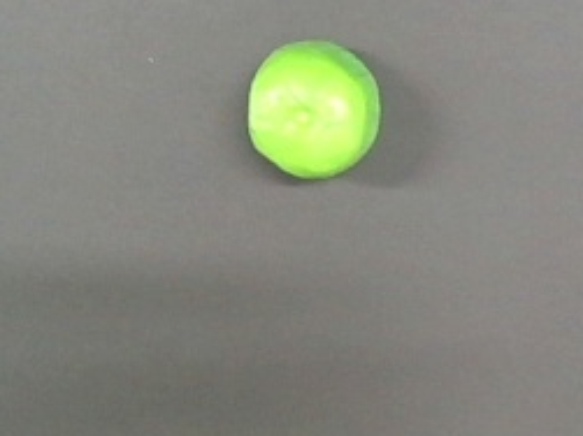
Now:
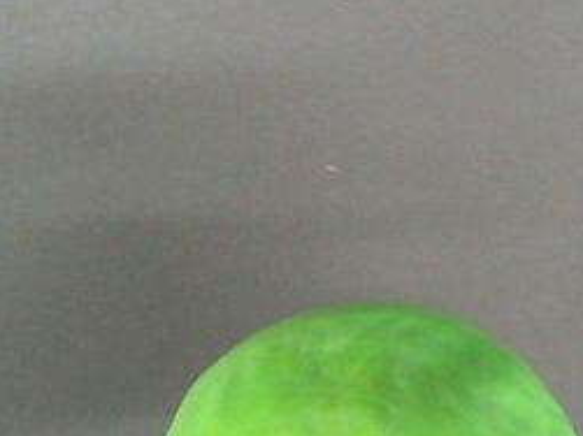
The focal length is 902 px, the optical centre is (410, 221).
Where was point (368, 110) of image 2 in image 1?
[170, 30]
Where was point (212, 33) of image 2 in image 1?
out of view
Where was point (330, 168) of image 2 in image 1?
[147, 64]
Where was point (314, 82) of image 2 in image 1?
[140, 11]
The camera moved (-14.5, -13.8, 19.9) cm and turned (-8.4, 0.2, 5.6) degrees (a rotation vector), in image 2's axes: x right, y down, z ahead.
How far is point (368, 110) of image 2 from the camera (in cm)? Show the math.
Match in image 1: (170, 30)
Lens distortion: small
Without the rotation = (170, 30) rotated by (8.4, -0.2, -5.6) degrees = (132, -88)
Disparity in x = 132 - 368 = -236 px
Pixels from centre = 132 - 410 = -278 px
Depth = (focal length * move right - pixels from centre * move ahead) / disparity = (902 * (-14.5) - (-278) * 19.9) / (-236) = (-13079 - (-5532.2)) / (-236) = -7546.8 / (-236) = 32.0 cm
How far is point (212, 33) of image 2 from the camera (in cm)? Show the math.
Match in image 1: out of view, so can't triangulate
Depth by eye: about 30.7 cm
